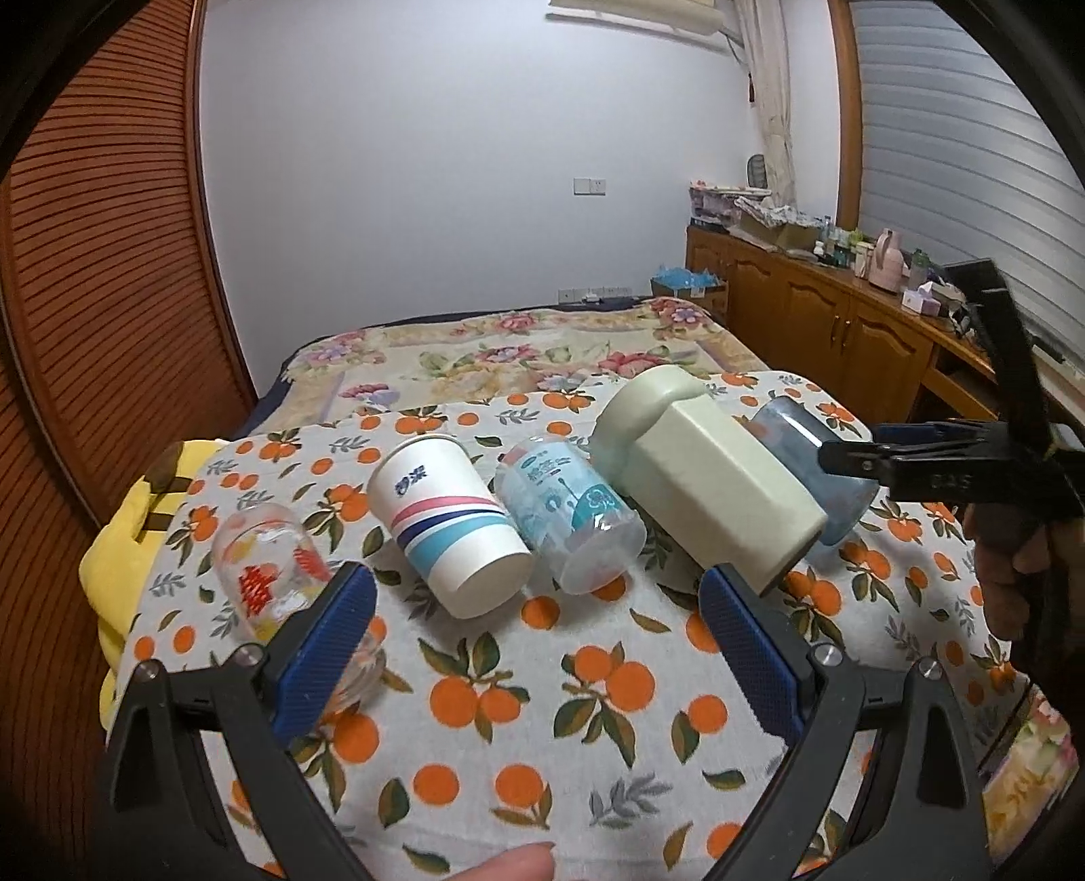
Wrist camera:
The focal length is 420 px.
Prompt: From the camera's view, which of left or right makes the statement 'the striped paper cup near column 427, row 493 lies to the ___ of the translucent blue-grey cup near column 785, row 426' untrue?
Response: right

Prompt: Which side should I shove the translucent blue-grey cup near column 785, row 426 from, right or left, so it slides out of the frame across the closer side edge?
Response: left

